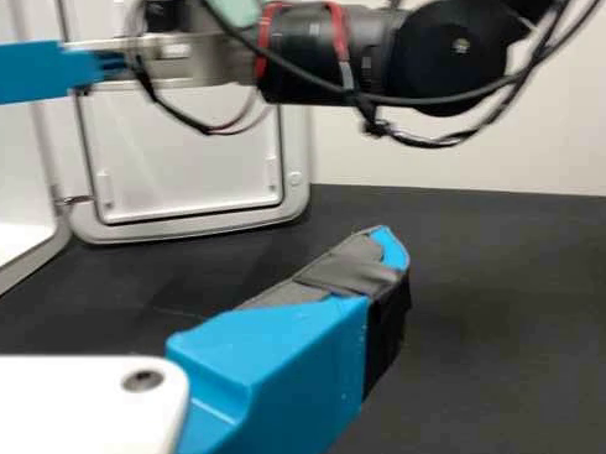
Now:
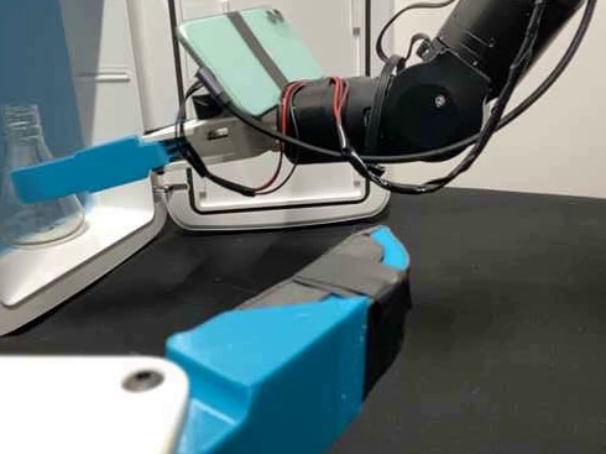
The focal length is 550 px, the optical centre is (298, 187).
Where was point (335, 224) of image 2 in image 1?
[255, 229]
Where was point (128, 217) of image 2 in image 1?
[27, 231]
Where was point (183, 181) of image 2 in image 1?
[86, 192]
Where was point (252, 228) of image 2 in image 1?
[165, 237]
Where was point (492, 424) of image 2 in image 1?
[380, 440]
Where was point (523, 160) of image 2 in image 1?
[441, 156]
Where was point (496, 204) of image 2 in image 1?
[414, 202]
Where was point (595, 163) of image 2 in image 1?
[508, 158]
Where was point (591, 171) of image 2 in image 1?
[505, 165]
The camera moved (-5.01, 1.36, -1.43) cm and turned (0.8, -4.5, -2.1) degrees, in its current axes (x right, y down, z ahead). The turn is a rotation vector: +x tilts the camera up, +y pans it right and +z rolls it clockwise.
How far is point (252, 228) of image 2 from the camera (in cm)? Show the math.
Match in image 1: (165, 237)
Lens distortion: small
With the camera's turn undone = (165, 237) rotated by (-0.8, 4.5, 2.1) degrees = (208, 240)
Disparity in x = 208 - 252 = -44 px
Pixels from centre = 208 - 298 = -90 px
Depth = (focal length * move right - pixels from centre * move ahead) / disparity = (550 * (-5.01) - (-90) * (-1.43)) / (-44) = (-2755.5 - 128.7) / (-44) = -2884.2 / (-44) = 65.5 cm
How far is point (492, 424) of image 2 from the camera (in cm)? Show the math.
Match in image 1: (380, 440)
Lens distortion: small
With the camera's turn undone = (380, 440) rotated by (-0.8, 4.5, 2.1) degrees = (416, 457)
Disparity in x = 416 - 492 = -76 px
Pixels from centre = 416 - 298 = 118 px
Depth = (focal length * move right - pixels from centre * move ahead) / disparity = (550 * (-5.01) - 118 * (-1.43)) / (-76) = (-2755.5 - (-168.74)) / (-76) = -2586.76 / (-76) = 34.0 cm
